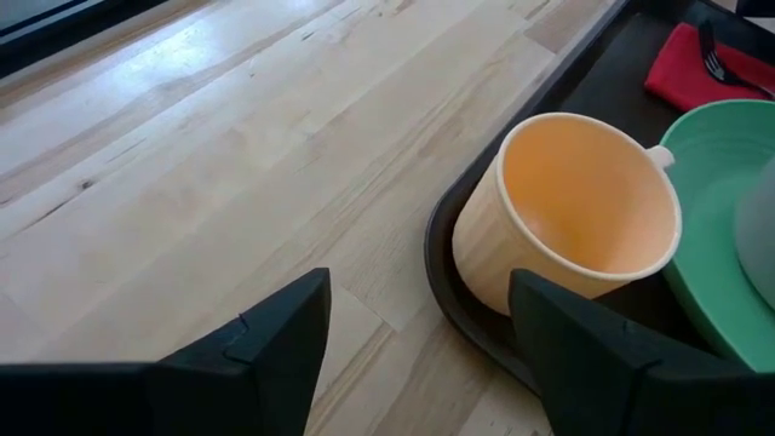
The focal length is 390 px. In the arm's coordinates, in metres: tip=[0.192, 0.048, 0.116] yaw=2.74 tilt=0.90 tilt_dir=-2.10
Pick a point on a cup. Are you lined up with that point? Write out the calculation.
Cup: at (569, 217)
Spot straight below the gripper: (374, 372)
Error right in the picture ~ 0.113 m
Error up in the picture ~ 0.086 m
Picture right, in the arm's axes = (cos(yaw), sin(yaw)) = (cos(2.74), sin(2.74)) = (-0.920, 0.391)
Picture up, in the arm's axes = (-sin(yaw), cos(yaw)) = (-0.391, -0.920)
Move = error right * picture right + error up * picture up = 0.113 * (-0.920, 0.391) + 0.086 * (-0.391, -0.920) = (-0.138, -0.035) m
Target = tip + move = (0.192, 0.048) + (-0.138, -0.035) = (0.054, 0.013) m
Distance to move = sqrt((-0.138)**2 + (-0.035)**2) = 0.142 m
Lined up (within 0.02 m)? 0.142 >= 0.02, so no
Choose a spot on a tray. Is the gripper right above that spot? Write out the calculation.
Tray: at (593, 86)
Spot straight below the gripper: (374, 372)
Error right in the picture ~ 0.186 m
Error up in the picture ~ 0.238 m
Picture right, in the arm's axes = (cos(yaw), sin(yaw)) = (cos(2.74), sin(2.74)) = (-0.920, 0.391)
Picture up, in the arm's axes = (-sin(yaw), cos(yaw)) = (-0.391, -0.920)
Move = error right * picture right + error up * picture up = 0.186 * (-0.920, 0.391) + 0.238 * (-0.391, -0.920) = (-0.264, -0.146) m
Target = tip + move = (0.192, 0.048) + (-0.264, -0.146) = (-0.072, -0.098) m
Distance to move = sqrt((-0.264)**2 + (-0.146)**2) = 0.302 m
Lined up (within 0.02 m)? 0.302 >= 0.02, so no
